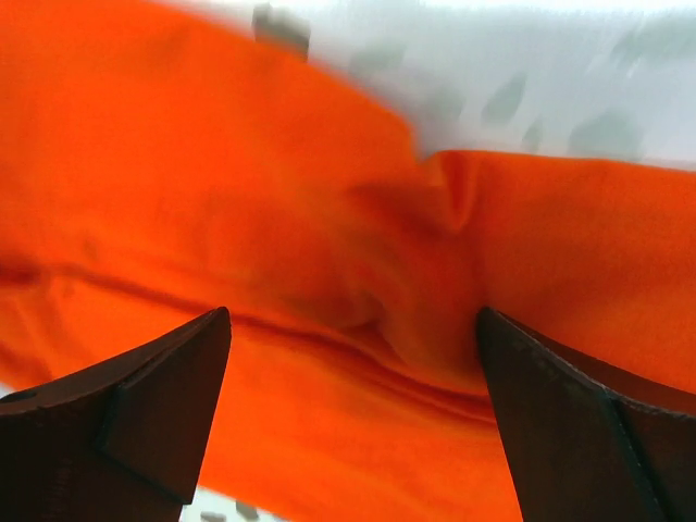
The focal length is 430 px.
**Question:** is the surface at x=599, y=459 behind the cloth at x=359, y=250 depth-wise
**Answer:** no

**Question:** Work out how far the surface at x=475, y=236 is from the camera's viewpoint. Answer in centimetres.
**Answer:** ~13.4 centimetres

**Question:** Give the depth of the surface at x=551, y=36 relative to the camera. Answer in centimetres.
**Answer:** ~11.0 centimetres

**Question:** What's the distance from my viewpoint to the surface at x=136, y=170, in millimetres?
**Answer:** ~162 millimetres

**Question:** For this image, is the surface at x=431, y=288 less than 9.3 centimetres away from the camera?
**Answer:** no

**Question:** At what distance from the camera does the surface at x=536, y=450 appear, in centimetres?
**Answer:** ~10.2 centimetres

